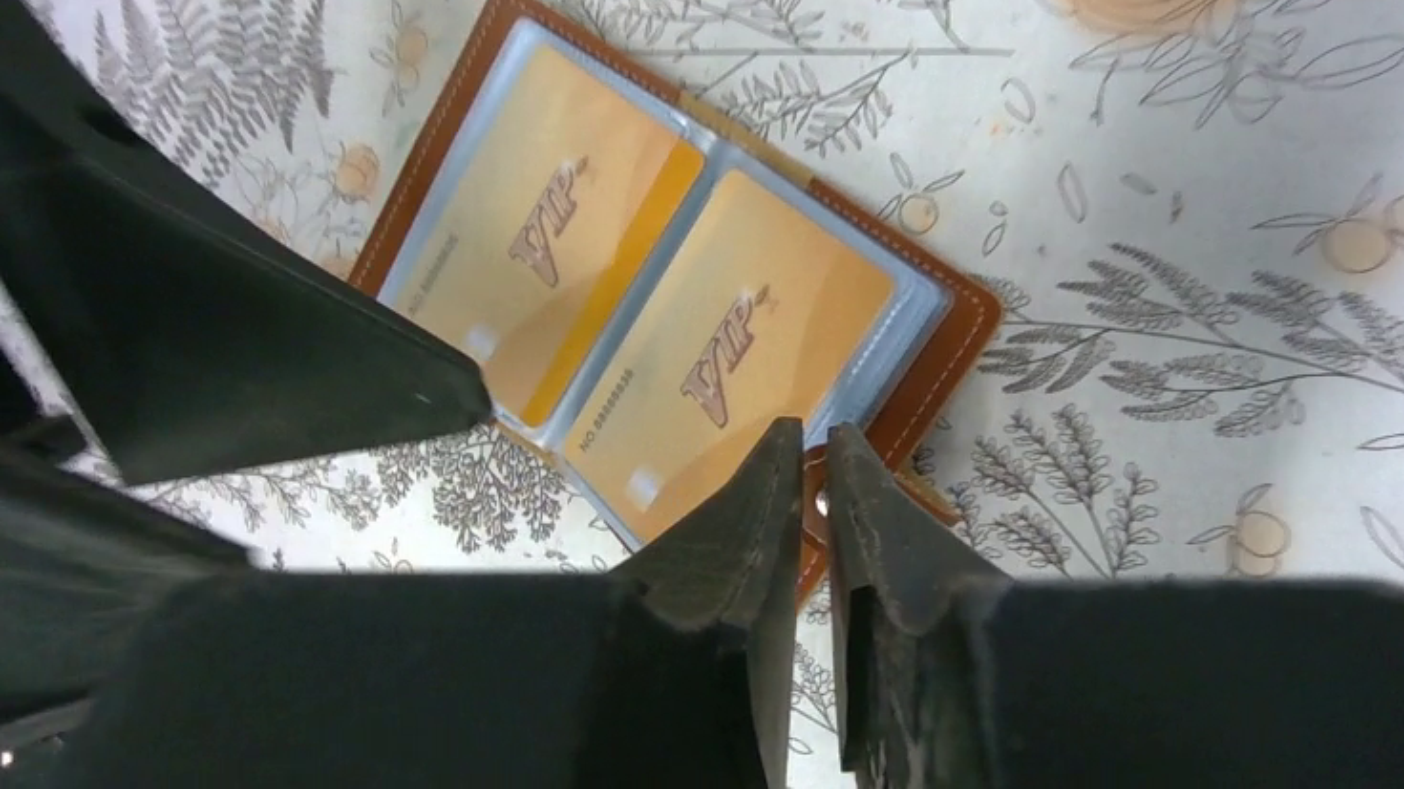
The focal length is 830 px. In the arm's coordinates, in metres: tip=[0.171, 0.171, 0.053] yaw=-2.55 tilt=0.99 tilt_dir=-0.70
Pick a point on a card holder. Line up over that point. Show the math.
Card holder: pixel (677, 300)
Going straight down, the gripper lands at: (893, 428)
Gap right in the image ≈ -0.049 m
Gap up in the image ≈ 0.031 m
Image right, in the arm's axes = (cos(yaw), sin(yaw)) = (cos(-2.55), sin(-2.55)) = (-0.830, -0.558)
Image up, in the arm's axes = (-sin(yaw), cos(yaw)) = (0.558, -0.830)
Move = gap right × image right + gap up × image up = -0.049 × (-0.830, -0.558) + 0.031 × (0.558, -0.830) = (0.058, 0.002) m
Goal = tip + move = (0.171, 0.171) + (0.058, 0.002) = (0.229, 0.173) m
Length of the move = √(0.058² + 0.002²) = 0.058 m
Lined up before moving (within 0.02 m)? 0.058 ≥ 0.02, so no
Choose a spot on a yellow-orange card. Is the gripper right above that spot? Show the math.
Yellow-orange card: pixel (766, 300)
Going straight down, the gripper lands at: (893, 428)
Gap right in the image ≈ -0.025 m
Gap up in the image ≈ 0.030 m
Image right, in the arm's axes = (cos(yaw), sin(yaw)) = (cos(-2.55), sin(-2.55)) = (-0.830, -0.558)
Image up, in the arm's axes = (-sin(yaw), cos(yaw)) = (0.558, -0.830)
Move = gap right × image right + gap up × image up = -0.025 × (-0.830, -0.558) + 0.030 × (0.558, -0.830) = (0.037, -0.011) m
Goal = tip + move = (0.171, 0.171) + (0.037, -0.011) = (0.208, 0.160) m
Length of the move = √(0.037² + (-0.011)²) = 0.039 m
Lined up (within 0.02 m)? 0.039 ≥ 0.02, so no
